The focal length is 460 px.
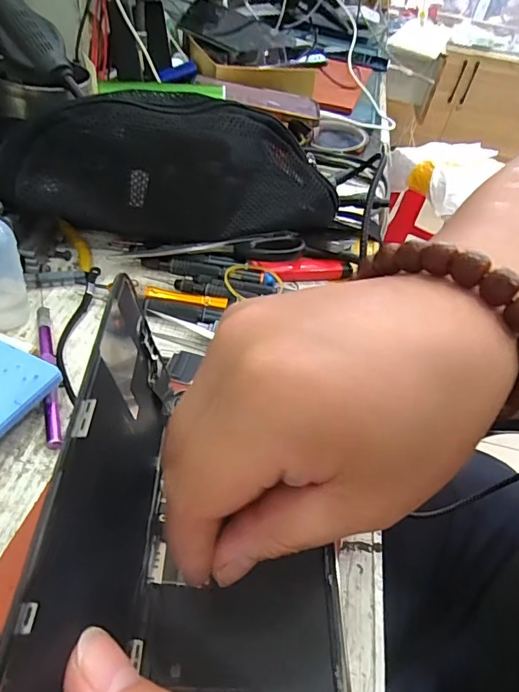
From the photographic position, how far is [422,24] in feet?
5.48

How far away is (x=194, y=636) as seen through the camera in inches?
5.97

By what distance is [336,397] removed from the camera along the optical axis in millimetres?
117

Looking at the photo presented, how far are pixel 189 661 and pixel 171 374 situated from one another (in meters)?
0.14

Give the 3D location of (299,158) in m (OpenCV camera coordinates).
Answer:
(0.034, -0.158, 0.405)

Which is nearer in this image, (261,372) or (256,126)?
(261,372)

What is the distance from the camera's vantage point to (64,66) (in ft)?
1.45

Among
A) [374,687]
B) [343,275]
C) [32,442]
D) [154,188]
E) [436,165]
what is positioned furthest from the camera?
[436,165]

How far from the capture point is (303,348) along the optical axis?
0.12m

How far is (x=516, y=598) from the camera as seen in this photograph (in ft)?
0.93

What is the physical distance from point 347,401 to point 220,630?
101 mm

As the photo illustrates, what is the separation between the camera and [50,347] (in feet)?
0.95

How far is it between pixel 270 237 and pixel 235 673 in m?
0.32

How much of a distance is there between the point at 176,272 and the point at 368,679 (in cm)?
29.4

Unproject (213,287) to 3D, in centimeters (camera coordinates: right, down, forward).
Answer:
(-3.5, -4.3, 35.2)

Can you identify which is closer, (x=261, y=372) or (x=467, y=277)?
(x=261, y=372)

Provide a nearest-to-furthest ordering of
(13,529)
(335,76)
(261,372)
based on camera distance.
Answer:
1. (261,372)
2. (13,529)
3. (335,76)

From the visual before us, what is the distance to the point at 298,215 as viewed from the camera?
42.3 cm

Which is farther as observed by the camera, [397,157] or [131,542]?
[397,157]

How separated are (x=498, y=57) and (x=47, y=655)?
9.223 ft

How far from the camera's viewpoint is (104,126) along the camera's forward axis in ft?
1.04

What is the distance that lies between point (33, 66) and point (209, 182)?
226mm

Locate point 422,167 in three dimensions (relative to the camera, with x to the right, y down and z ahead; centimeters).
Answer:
(53.2, -57.7, 156.5)
